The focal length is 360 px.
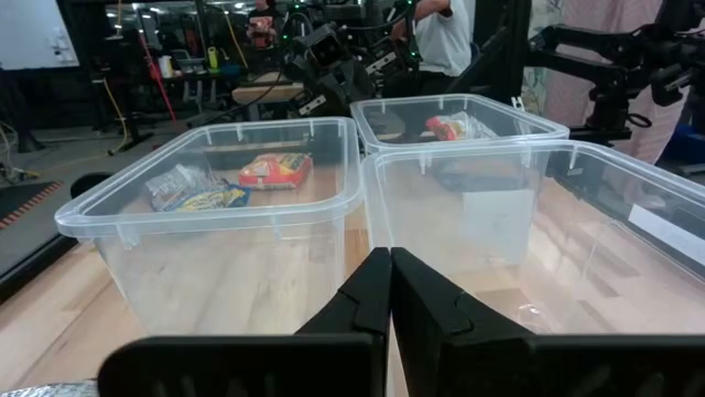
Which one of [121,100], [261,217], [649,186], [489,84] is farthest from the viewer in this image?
[121,100]

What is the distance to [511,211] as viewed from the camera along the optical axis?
0.34 metres

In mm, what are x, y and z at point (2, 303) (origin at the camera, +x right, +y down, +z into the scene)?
(-371, 107, 371)

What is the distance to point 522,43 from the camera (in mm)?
732

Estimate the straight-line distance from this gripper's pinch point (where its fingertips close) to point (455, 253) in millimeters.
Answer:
270

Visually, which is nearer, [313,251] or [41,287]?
[313,251]

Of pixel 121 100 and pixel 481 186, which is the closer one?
pixel 481 186

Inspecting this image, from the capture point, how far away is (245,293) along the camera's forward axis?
0.24 metres

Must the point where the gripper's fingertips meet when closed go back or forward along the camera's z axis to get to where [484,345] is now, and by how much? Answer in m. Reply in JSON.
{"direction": "back", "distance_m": 0.064}

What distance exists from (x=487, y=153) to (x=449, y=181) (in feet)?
0.13

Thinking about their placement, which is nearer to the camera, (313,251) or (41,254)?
(313,251)

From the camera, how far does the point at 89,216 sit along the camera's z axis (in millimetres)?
219

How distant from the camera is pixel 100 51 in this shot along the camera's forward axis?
3.84 meters

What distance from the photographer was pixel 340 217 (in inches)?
8.33

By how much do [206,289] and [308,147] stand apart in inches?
9.73

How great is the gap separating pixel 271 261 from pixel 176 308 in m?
0.08

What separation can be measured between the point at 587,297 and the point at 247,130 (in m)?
0.41

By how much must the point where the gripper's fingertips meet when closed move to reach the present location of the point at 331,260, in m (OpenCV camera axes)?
(-0.026, 0.018, 0.117)

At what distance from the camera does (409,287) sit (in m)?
0.08

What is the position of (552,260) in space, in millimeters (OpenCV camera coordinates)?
(217, 65, 391)

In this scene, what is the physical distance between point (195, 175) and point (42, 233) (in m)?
2.68

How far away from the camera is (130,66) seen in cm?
394.2

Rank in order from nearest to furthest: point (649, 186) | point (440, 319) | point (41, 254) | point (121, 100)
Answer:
point (440, 319), point (649, 186), point (41, 254), point (121, 100)

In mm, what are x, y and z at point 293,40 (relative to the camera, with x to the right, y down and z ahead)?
(-93, -240, 528)

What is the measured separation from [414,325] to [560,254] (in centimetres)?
39.2

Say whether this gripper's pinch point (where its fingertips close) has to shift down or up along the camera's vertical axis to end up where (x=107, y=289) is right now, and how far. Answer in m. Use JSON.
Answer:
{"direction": "down", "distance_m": 0.076}

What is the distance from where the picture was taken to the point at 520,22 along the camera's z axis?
28.21 inches
